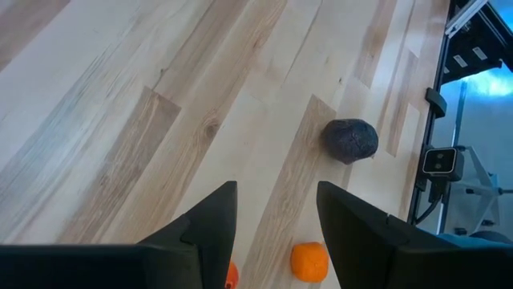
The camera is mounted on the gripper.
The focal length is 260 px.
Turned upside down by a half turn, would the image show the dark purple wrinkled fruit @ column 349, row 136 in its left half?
yes
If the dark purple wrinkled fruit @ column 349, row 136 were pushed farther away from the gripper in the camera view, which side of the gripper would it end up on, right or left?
right
